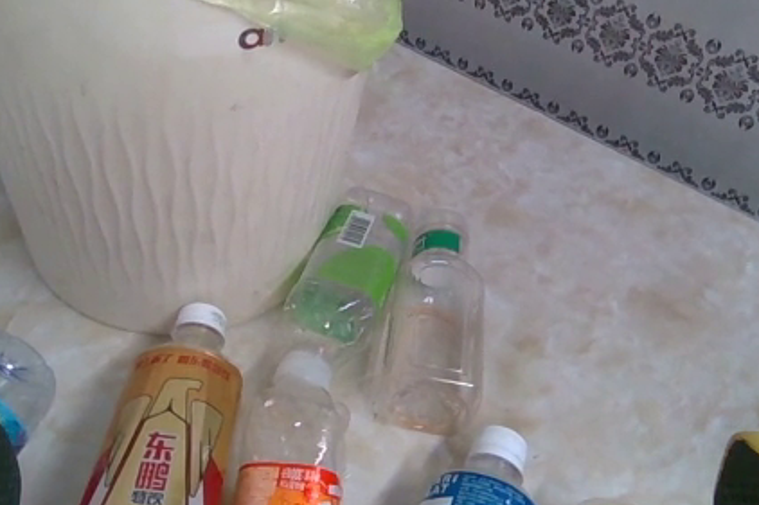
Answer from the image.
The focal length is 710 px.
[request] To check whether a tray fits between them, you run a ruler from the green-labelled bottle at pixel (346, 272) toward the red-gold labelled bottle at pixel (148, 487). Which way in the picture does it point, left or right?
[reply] left
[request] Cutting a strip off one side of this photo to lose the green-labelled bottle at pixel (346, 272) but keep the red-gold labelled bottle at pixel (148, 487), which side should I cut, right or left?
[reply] right
